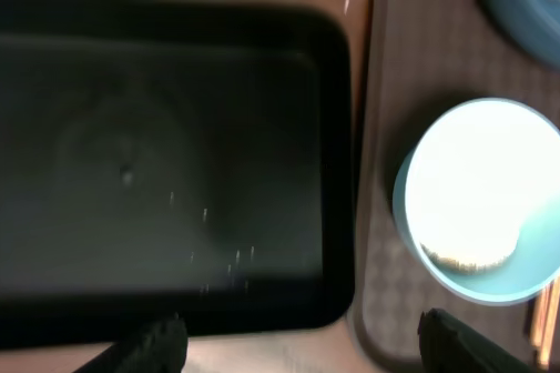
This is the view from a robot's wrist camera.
Q: Should the operator aim the camera further left or right to push the black tray located at (148, 179) out of the frame sooner?
A: right
Q: Which border of the frame, left or right, lies nearest the bowl located at (490, 129)?
A: right
